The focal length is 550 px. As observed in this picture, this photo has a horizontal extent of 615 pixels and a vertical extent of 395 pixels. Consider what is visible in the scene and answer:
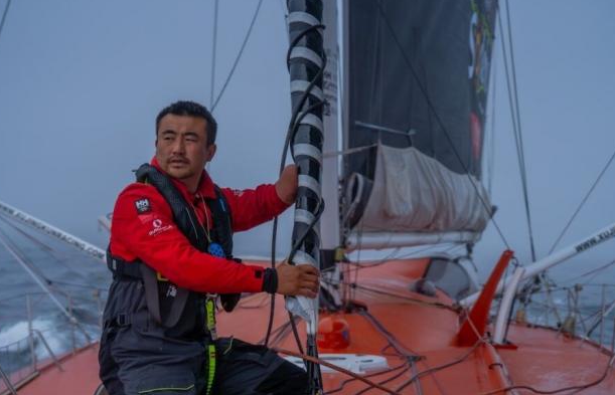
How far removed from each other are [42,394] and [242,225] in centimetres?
183

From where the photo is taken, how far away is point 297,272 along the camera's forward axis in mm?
1662

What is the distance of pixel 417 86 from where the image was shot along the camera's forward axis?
5.52m

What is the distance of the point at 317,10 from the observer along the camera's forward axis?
200 cm

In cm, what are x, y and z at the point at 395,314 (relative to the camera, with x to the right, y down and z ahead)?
(74, 99, 470)

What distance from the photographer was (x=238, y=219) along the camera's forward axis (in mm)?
2143

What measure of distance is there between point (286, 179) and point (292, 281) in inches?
21.0

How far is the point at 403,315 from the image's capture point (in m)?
4.69

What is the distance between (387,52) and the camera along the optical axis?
5.14 m

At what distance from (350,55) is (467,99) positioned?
91.2 inches

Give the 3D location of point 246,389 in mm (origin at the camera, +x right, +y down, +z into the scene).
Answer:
(-204, 640, 1845)

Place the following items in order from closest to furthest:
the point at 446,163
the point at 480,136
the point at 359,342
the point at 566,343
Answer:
the point at 359,342
the point at 566,343
the point at 446,163
the point at 480,136

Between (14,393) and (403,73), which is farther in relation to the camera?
(403,73)

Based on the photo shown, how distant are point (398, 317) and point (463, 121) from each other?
114 inches

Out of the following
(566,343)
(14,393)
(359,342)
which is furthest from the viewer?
(566,343)

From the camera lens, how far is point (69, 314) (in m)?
4.16

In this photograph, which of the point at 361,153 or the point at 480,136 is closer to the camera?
the point at 361,153

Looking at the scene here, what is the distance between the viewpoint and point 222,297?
185 cm

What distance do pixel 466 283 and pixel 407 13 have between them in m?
3.80

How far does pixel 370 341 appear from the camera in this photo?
3799mm

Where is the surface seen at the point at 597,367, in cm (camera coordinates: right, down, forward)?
(192, 113, 368)

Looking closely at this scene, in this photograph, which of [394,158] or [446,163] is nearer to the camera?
[394,158]

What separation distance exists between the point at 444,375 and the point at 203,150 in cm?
206
